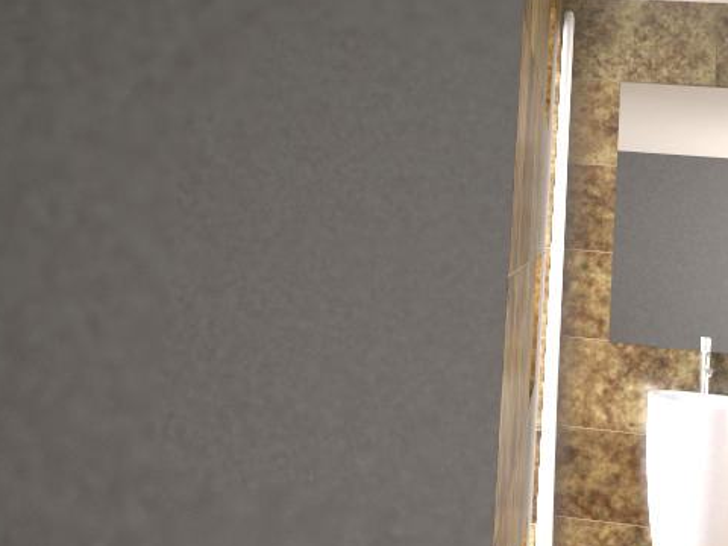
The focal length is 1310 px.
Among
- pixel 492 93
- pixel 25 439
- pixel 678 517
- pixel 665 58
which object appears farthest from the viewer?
pixel 665 58

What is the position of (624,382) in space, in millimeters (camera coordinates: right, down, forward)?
(1059, 430, 5568)

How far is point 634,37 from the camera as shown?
551cm

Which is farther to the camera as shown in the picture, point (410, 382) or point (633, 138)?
point (633, 138)

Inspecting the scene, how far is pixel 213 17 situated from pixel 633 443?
13.3ft

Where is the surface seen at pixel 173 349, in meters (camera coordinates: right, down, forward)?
(-0.27, 0.10, 1.89)

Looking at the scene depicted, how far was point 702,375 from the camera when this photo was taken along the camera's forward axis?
18.0 feet

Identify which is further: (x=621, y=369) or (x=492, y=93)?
(x=621, y=369)

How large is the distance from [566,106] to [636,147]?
1.09m

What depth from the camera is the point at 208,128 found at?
1876 millimetres

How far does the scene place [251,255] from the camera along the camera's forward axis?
187 centimetres

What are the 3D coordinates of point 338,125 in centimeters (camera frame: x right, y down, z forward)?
(-4, -21, 185)

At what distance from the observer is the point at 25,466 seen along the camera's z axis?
6.33ft

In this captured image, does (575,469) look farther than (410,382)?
Yes

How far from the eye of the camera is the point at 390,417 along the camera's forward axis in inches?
72.8

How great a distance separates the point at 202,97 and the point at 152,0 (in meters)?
0.17

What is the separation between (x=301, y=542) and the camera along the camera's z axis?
1873 millimetres

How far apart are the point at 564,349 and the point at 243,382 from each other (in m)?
3.85

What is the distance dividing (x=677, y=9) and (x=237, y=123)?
401 cm

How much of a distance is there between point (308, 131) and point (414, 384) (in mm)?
376

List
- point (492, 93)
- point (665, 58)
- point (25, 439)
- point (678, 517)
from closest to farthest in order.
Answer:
point (492, 93)
point (25, 439)
point (678, 517)
point (665, 58)

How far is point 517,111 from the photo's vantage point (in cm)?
181

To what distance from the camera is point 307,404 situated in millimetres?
1866
